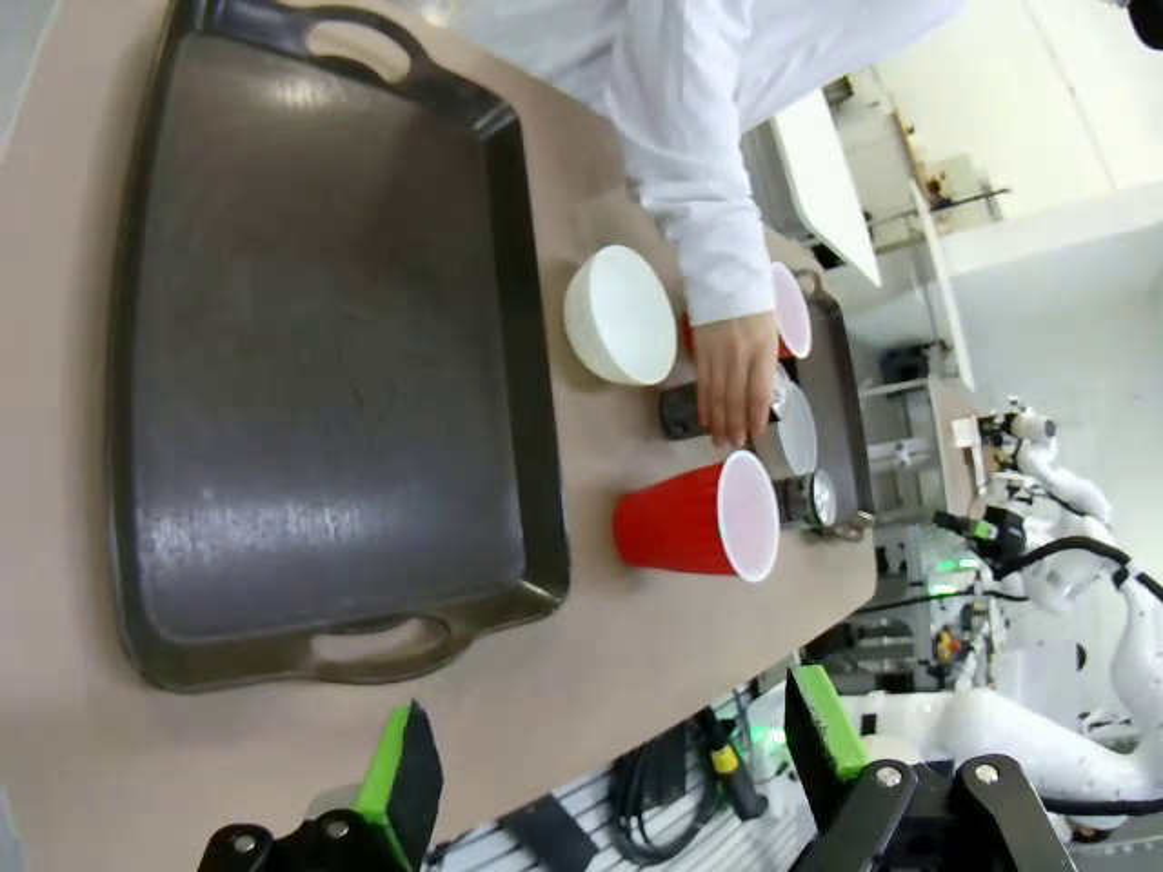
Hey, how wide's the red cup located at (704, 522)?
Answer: 3.1 inches
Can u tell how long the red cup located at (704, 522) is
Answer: 5.1 inches
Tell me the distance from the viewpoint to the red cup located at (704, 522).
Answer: 17.9 inches
